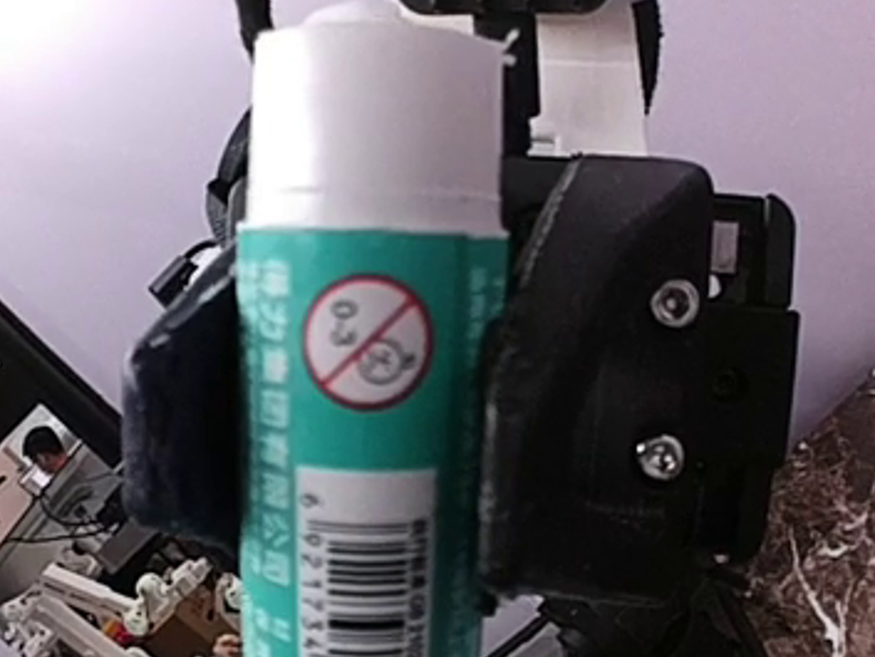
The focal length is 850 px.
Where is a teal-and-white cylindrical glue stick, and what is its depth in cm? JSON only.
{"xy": [370, 256], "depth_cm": 6.2}
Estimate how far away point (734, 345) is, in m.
0.128
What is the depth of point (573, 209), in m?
0.097
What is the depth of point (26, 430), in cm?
79.1
